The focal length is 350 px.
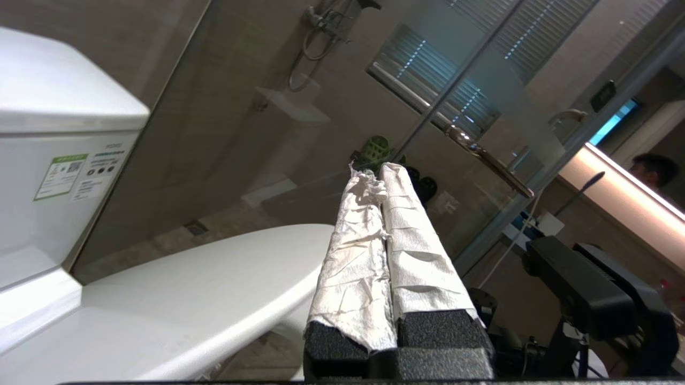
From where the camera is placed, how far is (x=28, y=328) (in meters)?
0.461

